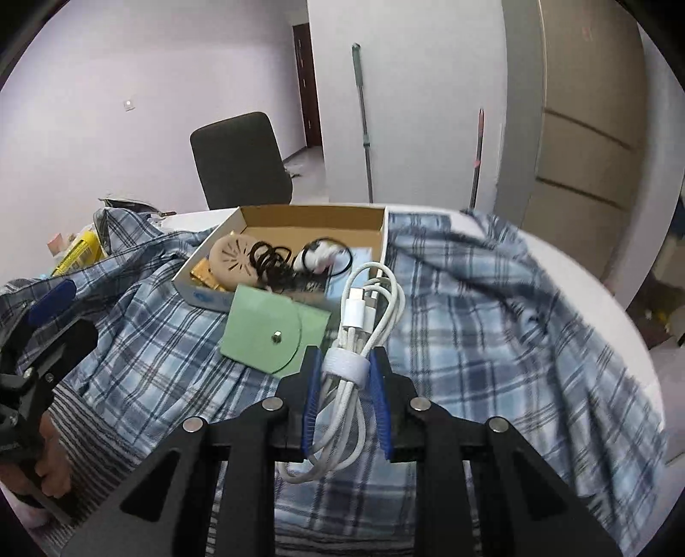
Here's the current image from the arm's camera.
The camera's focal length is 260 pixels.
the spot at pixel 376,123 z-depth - 113.2 centimetres
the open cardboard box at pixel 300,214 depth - 38.6 centimetres
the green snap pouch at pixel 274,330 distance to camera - 22.4 centimetres
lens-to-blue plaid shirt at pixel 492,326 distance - 23.8 centimetres
